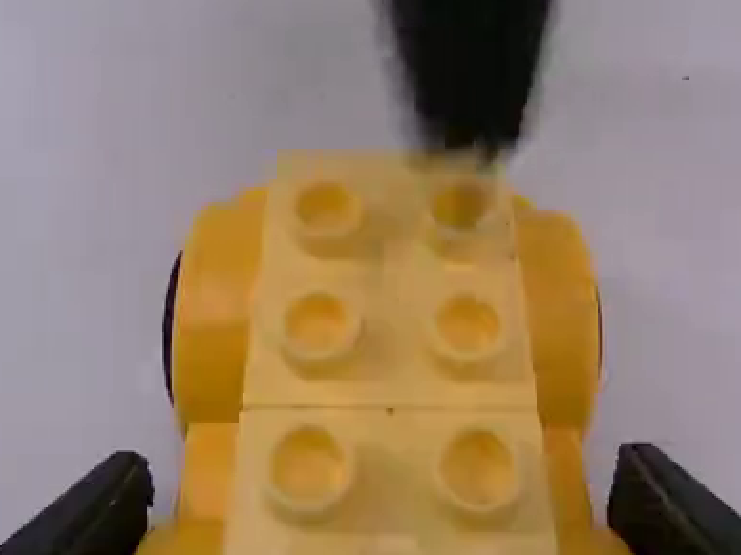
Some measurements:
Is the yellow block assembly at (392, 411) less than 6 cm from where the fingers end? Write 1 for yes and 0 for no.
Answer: 1
